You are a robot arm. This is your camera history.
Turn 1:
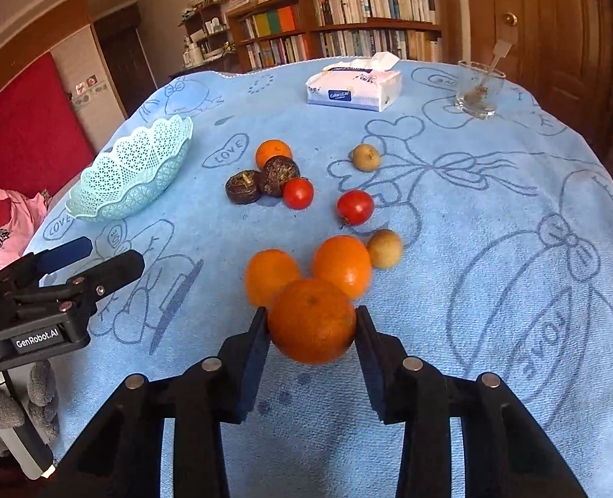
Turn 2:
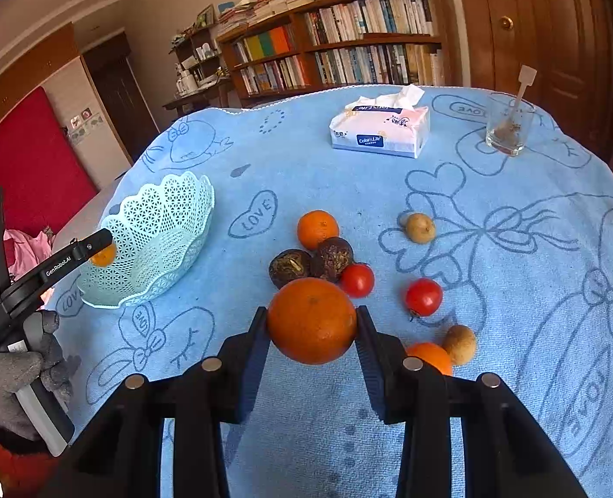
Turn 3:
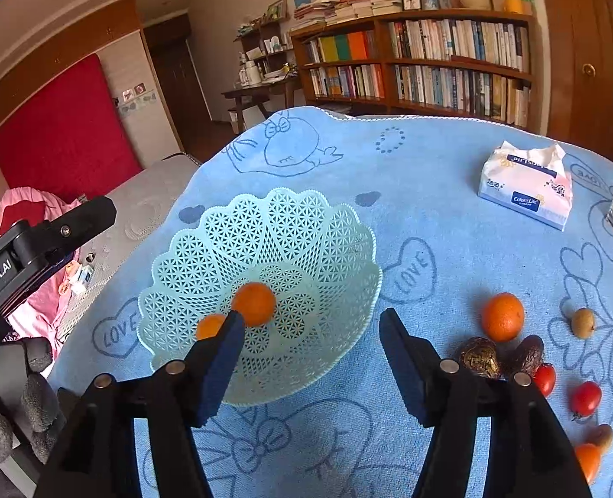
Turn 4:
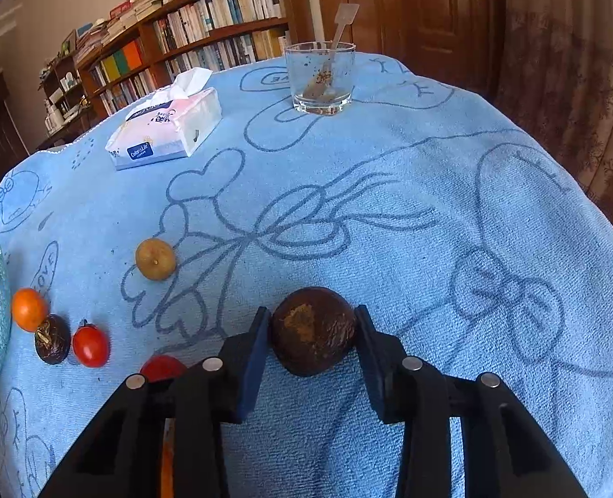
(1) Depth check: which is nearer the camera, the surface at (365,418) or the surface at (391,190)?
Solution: the surface at (365,418)
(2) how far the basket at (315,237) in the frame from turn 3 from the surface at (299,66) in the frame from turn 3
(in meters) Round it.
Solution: 1.97 metres
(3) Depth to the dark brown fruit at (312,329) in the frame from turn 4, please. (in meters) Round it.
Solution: 0.10 metres
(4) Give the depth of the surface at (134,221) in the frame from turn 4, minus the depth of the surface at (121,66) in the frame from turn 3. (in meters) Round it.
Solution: -1.97 metres
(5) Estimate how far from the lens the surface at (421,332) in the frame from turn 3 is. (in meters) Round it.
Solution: 0.19 metres
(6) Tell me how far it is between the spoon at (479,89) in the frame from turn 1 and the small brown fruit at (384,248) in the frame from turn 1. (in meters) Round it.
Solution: 0.30 metres
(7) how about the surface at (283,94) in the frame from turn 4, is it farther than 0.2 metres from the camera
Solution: yes
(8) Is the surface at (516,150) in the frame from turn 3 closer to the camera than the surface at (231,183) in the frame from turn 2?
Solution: yes
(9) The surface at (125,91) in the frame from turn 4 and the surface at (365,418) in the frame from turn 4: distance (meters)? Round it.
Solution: 1.99 metres
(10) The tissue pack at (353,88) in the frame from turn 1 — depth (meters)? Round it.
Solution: 0.32 metres
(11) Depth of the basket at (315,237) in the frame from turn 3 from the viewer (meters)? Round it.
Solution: 0.27 metres
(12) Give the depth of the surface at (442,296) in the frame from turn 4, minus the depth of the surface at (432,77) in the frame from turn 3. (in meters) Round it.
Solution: -0.91 metres
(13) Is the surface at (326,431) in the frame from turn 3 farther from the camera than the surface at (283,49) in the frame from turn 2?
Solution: no
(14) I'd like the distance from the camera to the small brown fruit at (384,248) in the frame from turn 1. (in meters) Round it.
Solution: 0.17 metres
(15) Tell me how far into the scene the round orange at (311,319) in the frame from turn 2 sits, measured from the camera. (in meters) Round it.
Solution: 0.10 metres
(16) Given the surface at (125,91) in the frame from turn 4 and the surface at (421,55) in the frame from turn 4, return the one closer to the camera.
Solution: the surface at (421,55) in the frame from turn 4
